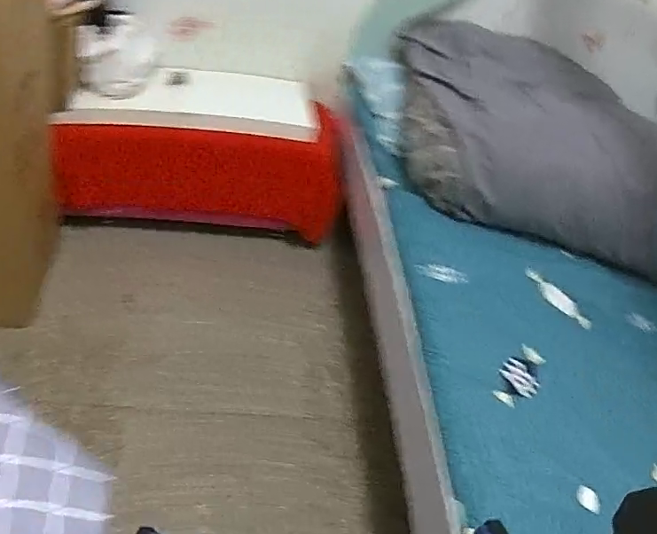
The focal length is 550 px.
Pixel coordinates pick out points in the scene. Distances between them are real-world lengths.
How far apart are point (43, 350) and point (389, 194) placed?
34.99 inches

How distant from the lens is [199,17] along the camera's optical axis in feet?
4.78

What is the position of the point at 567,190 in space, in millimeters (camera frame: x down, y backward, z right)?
(-192, -1133, 528)

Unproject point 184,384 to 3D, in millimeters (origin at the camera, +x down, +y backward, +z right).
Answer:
(264, -1210, -333)

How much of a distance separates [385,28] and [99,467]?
1494mm

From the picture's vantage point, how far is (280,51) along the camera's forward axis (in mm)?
1567

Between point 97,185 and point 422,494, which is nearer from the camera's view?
point 422,494

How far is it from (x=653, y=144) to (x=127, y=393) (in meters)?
1.42

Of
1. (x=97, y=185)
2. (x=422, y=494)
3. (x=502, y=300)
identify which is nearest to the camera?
(x=422, y=494)

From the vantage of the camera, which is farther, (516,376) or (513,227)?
(513,227)

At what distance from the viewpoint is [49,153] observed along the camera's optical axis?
1211mm

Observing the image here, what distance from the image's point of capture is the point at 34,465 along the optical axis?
0.32m

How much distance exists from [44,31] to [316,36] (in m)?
0.80

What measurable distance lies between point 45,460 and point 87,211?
1230 millimetres

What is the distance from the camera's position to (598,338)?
1.06 metres

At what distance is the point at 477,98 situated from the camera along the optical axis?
117.6 centimetres

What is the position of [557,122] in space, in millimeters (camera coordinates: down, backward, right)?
(-358, -1168, 523)

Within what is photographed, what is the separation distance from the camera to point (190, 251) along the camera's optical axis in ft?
5.03

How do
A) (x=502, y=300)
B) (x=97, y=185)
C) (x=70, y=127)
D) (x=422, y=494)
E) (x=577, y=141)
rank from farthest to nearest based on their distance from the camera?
(x=97, y=185), (x=70, y=127), (x=577, y=141), (x=502, y=300), (x=422, y=494)

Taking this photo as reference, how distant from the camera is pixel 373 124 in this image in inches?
56.84

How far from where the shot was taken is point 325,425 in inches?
48.24

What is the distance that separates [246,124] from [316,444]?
82.1 centimetres

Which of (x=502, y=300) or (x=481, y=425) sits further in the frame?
(x=502, y=300)
